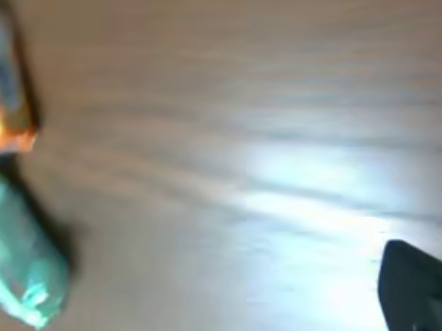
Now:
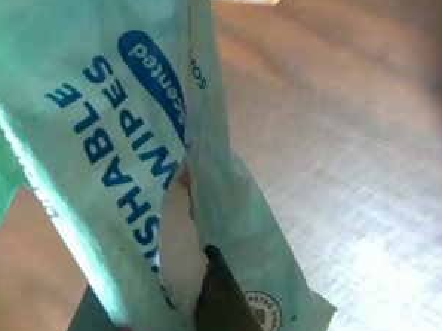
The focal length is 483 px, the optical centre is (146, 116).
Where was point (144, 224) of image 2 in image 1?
moved
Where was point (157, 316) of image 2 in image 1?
on the gripper
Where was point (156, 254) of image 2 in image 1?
moved
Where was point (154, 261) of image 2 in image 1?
moved
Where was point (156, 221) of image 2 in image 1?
moved
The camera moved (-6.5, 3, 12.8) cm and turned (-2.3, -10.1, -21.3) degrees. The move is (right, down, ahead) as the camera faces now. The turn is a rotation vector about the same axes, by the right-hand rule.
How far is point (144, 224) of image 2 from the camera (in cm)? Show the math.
In image 1: it moved, so can't triangulate
Depth by eye ≈ 7.4 cm
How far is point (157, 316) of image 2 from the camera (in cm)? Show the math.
In image 1: it moves with the camera, so can't triangulate
Depth by eye ≈ 6.8 cm
